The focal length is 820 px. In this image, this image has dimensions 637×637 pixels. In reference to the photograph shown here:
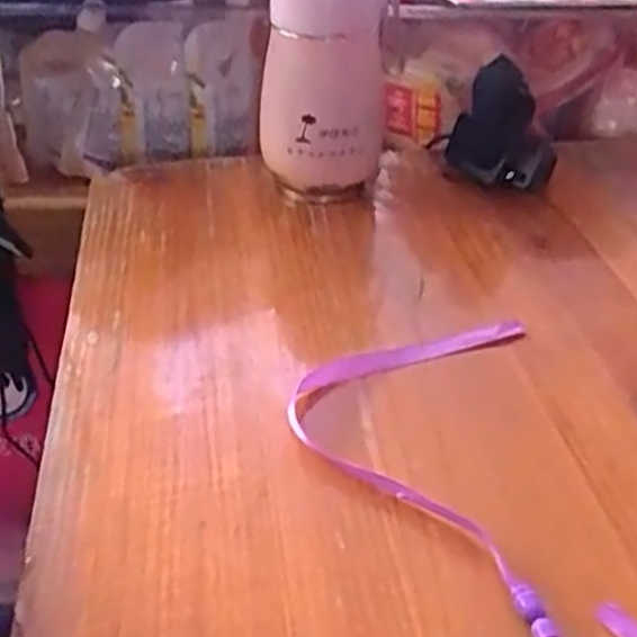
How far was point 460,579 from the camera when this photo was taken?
0.972ft

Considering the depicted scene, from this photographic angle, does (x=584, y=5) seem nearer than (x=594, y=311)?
No

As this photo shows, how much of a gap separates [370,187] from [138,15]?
200mm

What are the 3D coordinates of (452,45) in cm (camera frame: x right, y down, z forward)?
(10.0, -20.4, 62.5)

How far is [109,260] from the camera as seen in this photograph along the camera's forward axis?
483 mm

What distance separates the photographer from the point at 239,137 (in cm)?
61.8

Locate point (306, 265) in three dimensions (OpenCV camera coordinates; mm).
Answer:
(-7, -31, 483)

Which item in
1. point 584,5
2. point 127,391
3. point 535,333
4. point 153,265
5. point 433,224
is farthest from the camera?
point 584,5

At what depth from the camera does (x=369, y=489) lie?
332mm

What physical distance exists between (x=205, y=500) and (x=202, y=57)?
1.218 ft

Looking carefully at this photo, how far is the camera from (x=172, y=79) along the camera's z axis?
60.2 centimetres

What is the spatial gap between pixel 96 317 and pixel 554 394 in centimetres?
23.5

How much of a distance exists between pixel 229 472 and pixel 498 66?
339mm

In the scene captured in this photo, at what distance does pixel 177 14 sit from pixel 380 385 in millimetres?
341

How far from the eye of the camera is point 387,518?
32.2 centimetres

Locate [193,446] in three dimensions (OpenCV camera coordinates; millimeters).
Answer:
(-54, 55, 350)

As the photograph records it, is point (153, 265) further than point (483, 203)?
No

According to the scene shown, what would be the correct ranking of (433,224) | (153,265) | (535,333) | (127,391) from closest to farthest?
(127,391), (535,333), (153,265), (433,224)

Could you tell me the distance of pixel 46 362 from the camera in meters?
0.649

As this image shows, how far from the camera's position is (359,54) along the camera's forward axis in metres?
0.482

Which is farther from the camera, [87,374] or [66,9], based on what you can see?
[66,9]

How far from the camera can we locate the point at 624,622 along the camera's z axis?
0.279m

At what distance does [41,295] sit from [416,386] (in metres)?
0.360
